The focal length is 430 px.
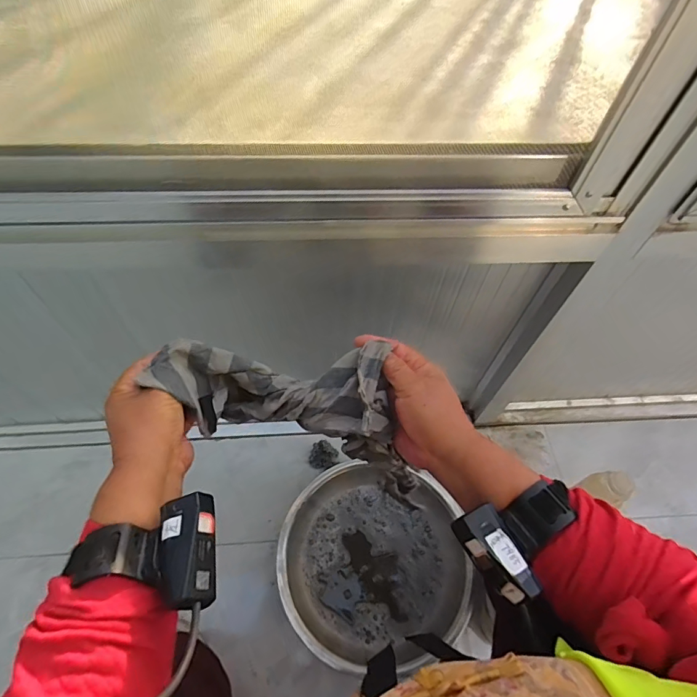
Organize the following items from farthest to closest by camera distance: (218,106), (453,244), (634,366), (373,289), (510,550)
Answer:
1. (218,106)
2. (634,366)
3. (373,289)
4. (453,244)
5. (510,550)

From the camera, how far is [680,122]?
0.384 m

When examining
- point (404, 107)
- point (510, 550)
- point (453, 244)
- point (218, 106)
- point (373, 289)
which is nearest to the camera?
point (510, 550)

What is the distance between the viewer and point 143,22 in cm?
195.6

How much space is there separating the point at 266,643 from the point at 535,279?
748mm

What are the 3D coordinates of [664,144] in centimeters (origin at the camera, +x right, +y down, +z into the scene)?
(29.7, -19.2, 40.3)

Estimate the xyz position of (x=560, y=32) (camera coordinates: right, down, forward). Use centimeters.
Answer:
(105.4, -157.3, 213.9)

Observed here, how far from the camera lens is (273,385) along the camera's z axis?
40.2cm

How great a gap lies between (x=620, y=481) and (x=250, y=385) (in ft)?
2.186

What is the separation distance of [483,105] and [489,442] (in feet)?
6.090

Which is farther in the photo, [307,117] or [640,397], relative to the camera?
[307,117]

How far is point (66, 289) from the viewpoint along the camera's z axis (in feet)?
1.994

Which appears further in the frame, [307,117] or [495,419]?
[307,117]

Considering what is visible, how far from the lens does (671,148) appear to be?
0.408 meters

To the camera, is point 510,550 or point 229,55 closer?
point 510,550

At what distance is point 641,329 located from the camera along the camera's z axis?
1.060 meters

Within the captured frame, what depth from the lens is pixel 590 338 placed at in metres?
0.915

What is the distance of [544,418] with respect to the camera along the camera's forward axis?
0.985 meters

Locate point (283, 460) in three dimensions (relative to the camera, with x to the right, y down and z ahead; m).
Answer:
(-0.135, 0.233, 0.892)

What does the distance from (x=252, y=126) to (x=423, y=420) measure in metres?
1.662

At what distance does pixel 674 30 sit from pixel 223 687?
871 millimetres

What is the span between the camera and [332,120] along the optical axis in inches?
64.65

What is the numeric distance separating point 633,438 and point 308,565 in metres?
0.779
